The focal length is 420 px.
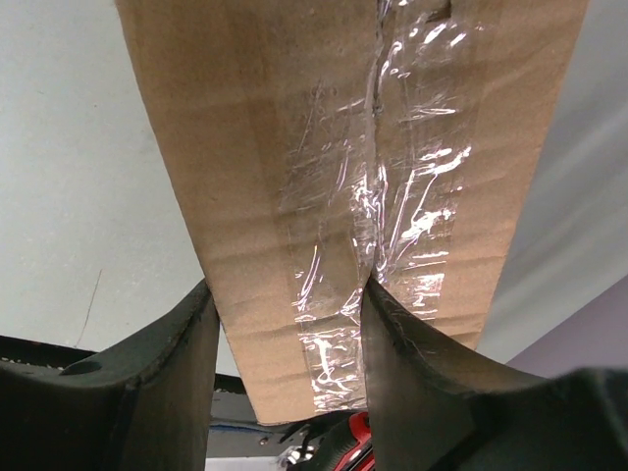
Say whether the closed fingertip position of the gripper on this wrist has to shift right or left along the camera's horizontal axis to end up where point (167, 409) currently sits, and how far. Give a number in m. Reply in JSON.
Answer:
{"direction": "left", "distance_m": 0.019}

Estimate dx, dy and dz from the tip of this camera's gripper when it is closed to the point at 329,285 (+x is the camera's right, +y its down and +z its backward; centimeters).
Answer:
(1.2, -0.2, 1.4)

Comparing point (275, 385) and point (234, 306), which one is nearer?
point (234, 306)

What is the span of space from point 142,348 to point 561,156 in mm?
393

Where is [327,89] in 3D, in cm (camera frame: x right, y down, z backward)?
(0.3, -3.3, -9.6)

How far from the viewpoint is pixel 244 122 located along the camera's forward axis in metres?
0.098

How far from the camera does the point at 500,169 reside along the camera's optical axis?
0.122 m

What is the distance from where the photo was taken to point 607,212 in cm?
48.8

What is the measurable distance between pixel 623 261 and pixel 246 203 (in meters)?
0.695

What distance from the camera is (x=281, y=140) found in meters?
0.102

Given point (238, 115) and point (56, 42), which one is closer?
point (238, 115)

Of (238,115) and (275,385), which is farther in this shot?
(275,385)

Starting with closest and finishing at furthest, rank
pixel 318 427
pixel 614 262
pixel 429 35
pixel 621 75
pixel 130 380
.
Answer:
1. pixel 130 380
2. pixel 429 35
3. pixel 621 75
4. pixel 318 427
5. pixel 614 262

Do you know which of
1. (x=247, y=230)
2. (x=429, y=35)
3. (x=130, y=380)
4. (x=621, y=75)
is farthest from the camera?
(x=621, y=75)

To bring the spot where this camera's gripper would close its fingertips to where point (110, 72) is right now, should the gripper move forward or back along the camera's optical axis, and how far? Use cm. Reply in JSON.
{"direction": "forward", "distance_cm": 3.2}

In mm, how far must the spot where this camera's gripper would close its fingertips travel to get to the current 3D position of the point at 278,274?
22

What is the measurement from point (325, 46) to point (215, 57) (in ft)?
0.077

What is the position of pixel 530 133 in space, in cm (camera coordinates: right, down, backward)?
(5.9, -2.8, -11.6)

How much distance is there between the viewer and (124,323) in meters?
0.288

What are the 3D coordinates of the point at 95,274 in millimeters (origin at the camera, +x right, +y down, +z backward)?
(-133, 24, -251)

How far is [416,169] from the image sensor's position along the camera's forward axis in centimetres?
11.5

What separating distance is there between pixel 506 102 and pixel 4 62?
185mm

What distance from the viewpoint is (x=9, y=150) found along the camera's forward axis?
0.185 meters

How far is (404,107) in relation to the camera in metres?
0.103

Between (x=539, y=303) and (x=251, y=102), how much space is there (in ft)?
2.017

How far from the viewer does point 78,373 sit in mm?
69
